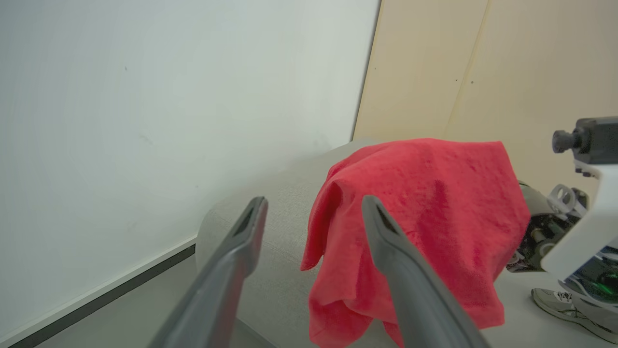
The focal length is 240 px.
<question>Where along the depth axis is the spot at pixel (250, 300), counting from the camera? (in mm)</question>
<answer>447</answer>
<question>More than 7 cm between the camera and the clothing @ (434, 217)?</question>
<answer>Yes</answer>
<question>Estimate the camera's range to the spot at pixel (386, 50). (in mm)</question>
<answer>1241</answer>
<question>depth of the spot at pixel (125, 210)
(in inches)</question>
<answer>23.1</answer>
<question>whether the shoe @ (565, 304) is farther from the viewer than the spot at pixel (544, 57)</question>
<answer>No</answer>
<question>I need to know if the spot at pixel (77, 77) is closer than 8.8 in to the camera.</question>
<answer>No</answer>
